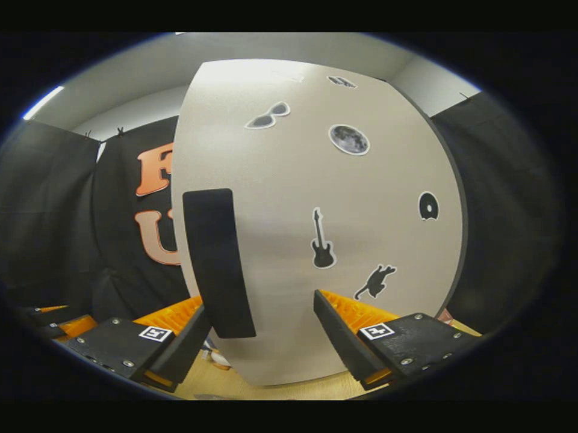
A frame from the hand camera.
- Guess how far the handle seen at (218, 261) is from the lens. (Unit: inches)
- 4.2 inches
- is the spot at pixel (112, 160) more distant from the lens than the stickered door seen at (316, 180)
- yep
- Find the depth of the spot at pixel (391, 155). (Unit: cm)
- 17.6 centimetres
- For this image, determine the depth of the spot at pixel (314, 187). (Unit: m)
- 0.162 metres
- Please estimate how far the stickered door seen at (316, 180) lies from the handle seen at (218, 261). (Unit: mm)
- 110 millimetres
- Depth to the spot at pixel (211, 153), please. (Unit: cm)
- 14.7 centimetres
